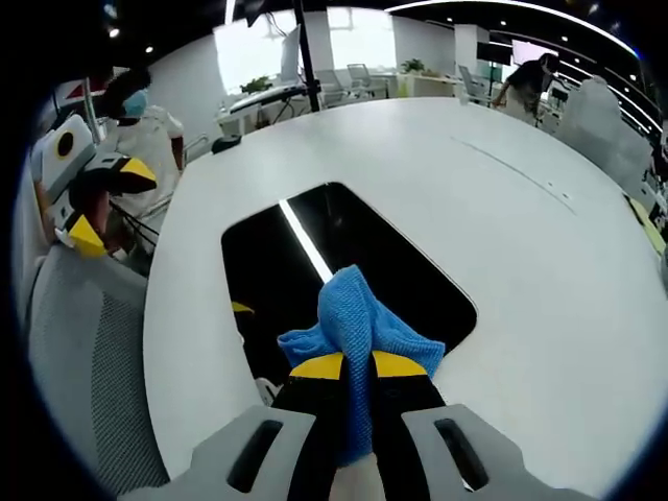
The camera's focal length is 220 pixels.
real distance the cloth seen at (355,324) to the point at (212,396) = 12.8cm.
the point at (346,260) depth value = 18.8cm.
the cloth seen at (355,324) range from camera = 11.7cm.
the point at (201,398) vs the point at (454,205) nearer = The point at (201,398).
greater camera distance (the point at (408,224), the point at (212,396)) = The point at (408,224).
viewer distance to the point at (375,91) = 309.3cm.
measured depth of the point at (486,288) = 15.5cm.
